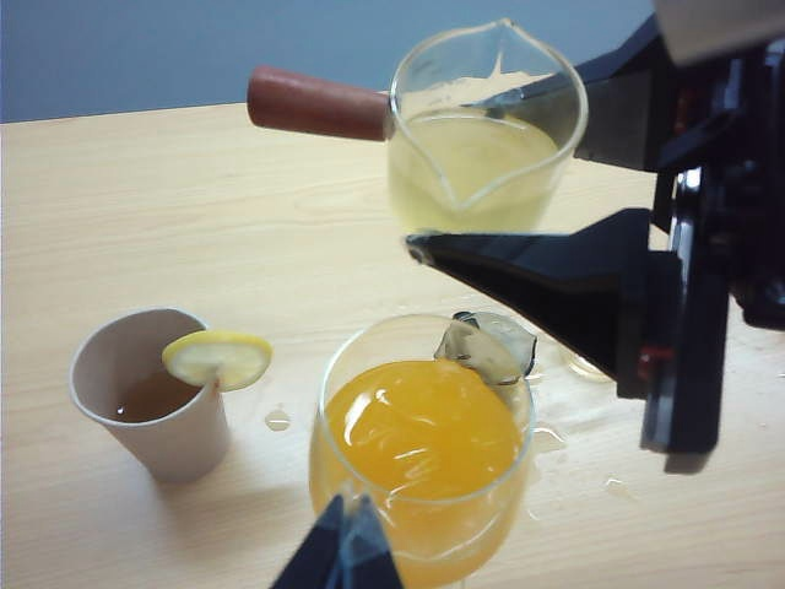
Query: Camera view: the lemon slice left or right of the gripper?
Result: left
